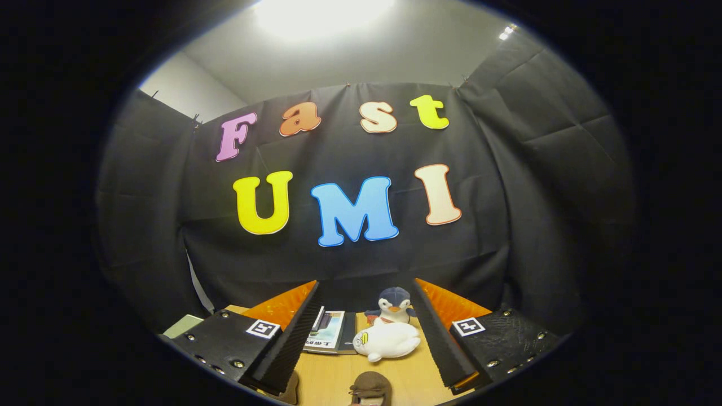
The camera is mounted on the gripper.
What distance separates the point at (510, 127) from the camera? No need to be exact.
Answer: 59 centimetres
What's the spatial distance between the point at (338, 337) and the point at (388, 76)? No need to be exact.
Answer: 268 centimetres
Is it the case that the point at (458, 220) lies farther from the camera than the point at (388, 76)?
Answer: no
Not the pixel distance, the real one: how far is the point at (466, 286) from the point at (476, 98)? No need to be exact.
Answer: 117 centimetres
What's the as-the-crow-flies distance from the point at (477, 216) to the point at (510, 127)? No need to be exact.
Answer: 53 centimetres
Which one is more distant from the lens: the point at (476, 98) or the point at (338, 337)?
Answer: the point at (476, 98)
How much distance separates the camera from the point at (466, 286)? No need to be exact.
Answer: 70 centimetres
